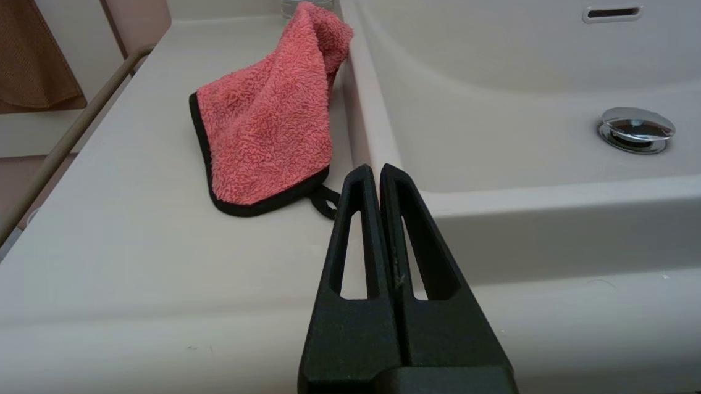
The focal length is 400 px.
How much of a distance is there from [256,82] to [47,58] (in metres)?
0.45

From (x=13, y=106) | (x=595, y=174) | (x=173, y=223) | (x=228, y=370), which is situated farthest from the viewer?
(x=13, y=106)

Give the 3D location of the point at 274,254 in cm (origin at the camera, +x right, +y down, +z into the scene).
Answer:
(-4.5, 3.4, 23.4)

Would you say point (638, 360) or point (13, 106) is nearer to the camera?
point (638, 360)

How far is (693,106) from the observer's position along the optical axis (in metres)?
0.44

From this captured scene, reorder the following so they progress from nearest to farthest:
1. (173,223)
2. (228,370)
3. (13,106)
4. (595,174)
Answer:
(228,370) < (173,223) < (595,174) < (13,106)

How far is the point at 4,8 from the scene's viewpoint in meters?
0.47

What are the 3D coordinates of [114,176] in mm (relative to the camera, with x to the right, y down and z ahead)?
(-175, -15, 291)

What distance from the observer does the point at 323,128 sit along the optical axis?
0.861 ft

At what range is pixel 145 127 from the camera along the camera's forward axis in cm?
34.1

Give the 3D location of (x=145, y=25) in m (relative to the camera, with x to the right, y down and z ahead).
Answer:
(-0.291, -0.244, 0.556)

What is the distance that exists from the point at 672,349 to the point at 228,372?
217 mm

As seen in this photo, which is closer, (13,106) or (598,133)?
(598,133)

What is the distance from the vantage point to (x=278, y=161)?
258 mm

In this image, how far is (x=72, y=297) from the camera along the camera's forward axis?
215 mm

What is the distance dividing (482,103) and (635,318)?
0.32 meters

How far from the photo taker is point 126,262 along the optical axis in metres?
0.23

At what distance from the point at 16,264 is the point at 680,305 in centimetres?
36.6

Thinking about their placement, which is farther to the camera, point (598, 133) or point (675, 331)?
point (598, 133)

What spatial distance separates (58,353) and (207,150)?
0.15 m

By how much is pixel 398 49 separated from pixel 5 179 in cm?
74.1

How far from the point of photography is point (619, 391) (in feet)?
0.71

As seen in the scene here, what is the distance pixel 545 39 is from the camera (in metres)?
0.46
